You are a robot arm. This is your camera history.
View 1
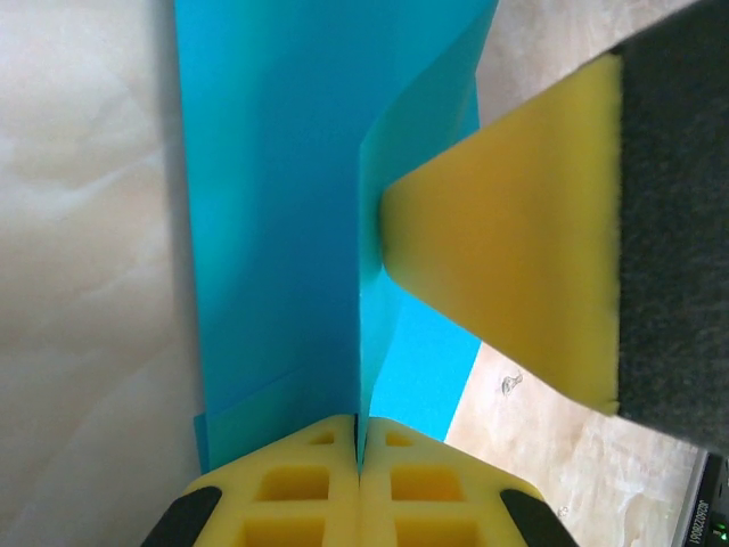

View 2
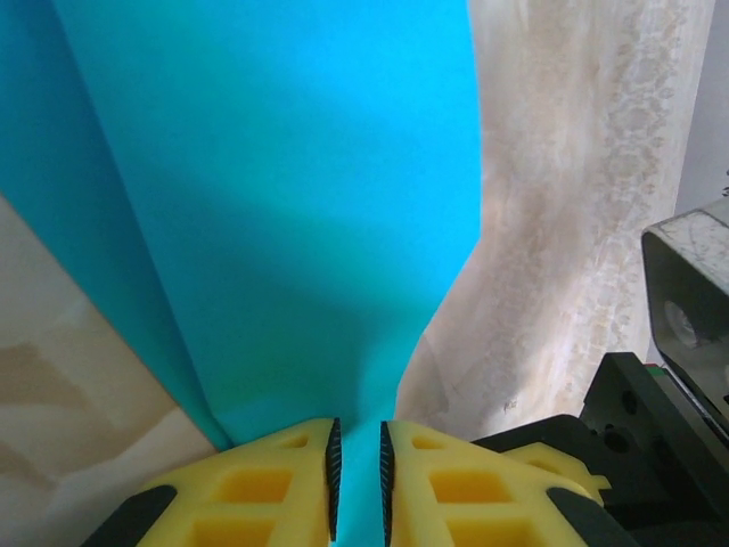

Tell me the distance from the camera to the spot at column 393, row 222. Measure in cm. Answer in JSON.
{"value_cm": 9.2}
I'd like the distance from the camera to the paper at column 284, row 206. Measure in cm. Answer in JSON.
{"value_cm": 7.3}
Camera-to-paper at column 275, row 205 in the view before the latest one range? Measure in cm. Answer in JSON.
{"value_cm": 8.6}
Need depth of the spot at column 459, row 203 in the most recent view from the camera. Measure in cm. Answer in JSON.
{"value_cm": 10.9}
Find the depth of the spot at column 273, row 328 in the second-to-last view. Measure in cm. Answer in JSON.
{"value_cm": 8.5}
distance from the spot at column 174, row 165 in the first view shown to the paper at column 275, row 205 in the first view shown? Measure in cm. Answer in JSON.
{"value_cm": 1.9}
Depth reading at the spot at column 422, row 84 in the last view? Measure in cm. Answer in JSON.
{"value_cm": 9.2}
